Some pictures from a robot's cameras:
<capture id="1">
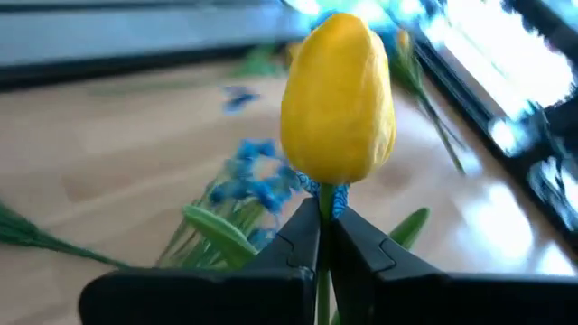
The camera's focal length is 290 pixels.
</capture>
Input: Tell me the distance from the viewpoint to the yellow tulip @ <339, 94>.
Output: I'd estimate 80 mm.
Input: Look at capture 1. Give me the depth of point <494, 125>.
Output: The camera is 592 mm from point <494, 125>.
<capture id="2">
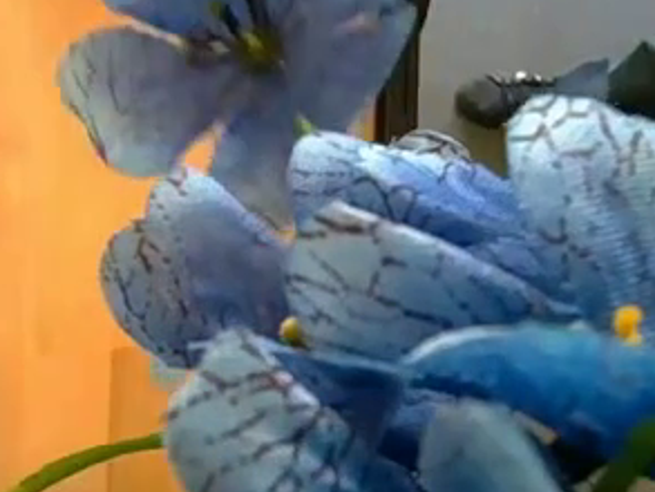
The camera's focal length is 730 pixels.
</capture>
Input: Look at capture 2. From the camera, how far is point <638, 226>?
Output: 90 mm from the camera.
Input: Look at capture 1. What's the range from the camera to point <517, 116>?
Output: Roughly 644 mm.
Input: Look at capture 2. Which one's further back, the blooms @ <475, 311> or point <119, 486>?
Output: The farther one is point <119, 486>.
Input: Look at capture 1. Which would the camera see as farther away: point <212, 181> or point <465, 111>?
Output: Point <465, 111> sits farther back.
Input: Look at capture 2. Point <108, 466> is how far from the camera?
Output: I'd estimate 395 mm.
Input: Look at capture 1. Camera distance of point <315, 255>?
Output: I'd say 67 mm.
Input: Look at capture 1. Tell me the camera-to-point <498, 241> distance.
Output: Maybe 453 mm.
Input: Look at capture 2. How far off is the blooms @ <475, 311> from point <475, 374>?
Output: The distance is about 9 mm.
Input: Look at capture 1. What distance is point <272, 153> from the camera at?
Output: That's 381 mm.
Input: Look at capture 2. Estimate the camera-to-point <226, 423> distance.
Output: 73 mm from the camera.
